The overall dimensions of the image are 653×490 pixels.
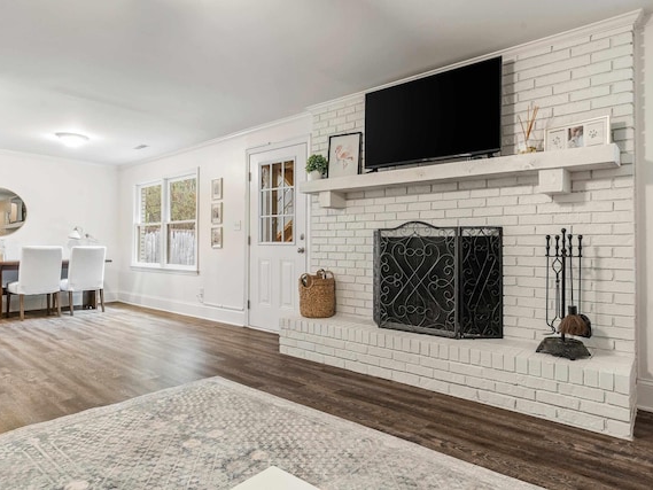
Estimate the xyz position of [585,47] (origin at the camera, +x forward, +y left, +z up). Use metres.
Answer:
(2.80, -1.70, 1.29)

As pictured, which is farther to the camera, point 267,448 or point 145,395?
point 145,395

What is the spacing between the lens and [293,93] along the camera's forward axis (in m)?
3.96

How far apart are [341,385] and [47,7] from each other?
3036 millimetres

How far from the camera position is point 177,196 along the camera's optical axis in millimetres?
6526

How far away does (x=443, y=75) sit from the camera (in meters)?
3.26

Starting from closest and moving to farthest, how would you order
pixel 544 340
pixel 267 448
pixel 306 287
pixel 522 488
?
pixel 522 488 < pixel 267 448 < pixel 544 340 < pixel 306 287

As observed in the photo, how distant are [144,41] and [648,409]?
13.3 ft

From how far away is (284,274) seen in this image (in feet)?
15.8

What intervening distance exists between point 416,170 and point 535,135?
0.85 m

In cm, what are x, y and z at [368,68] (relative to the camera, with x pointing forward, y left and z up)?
(339, -34, 141)

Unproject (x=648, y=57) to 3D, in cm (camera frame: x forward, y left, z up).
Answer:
(266, -201, 117)

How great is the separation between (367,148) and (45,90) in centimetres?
295

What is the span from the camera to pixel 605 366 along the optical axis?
2376mm

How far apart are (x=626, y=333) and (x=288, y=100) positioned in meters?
3.32

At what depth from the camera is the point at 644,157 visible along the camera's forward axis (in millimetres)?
2651

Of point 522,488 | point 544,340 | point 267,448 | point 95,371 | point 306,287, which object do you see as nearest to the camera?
point 522,488

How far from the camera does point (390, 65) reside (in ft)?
11.0

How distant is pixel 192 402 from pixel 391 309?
1675 mm

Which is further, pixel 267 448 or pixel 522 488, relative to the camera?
pixel 267 448

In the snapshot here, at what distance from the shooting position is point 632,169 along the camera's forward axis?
2.62 metres

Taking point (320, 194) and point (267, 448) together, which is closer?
point (267, 448)

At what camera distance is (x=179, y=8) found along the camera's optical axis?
2522 mm
